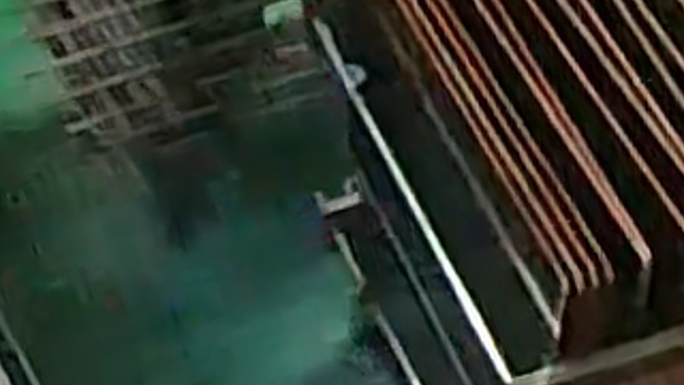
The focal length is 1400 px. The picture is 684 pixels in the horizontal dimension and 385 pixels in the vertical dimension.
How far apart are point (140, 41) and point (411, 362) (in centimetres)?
52.1

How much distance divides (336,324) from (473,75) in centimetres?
45.8

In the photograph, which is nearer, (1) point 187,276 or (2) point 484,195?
(2) point 484,195

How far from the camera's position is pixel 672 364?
4.181ft

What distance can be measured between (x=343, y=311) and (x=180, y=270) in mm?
236

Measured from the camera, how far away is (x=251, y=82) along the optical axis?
1872mm

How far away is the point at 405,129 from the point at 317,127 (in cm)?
35.3

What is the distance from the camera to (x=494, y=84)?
152.2cm

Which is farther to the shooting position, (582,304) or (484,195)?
(484,195)

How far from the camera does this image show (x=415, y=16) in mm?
1548

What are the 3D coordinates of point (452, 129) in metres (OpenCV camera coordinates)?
(0.120, -0.068, 1.517)

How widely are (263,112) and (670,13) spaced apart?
2.039 ft

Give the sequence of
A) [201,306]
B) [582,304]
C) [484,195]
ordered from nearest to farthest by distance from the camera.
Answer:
1. [582,304]
2. [484,195]
3. [201,306]

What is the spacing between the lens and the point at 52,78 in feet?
5.641

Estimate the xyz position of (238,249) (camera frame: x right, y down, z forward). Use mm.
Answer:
(-138, 76, 1887)

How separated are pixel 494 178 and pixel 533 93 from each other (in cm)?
10.0

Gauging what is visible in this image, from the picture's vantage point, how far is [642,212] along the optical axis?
55.85 inches

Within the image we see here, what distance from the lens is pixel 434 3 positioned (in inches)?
61.06

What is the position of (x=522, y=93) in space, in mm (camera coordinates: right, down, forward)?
(194, -107, 1498)

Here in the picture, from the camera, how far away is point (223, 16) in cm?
180.0

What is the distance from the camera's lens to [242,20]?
1797 millimetres

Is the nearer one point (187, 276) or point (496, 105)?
point (496, 105)

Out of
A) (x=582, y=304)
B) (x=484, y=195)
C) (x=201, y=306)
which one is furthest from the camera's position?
(x=201, y=306)
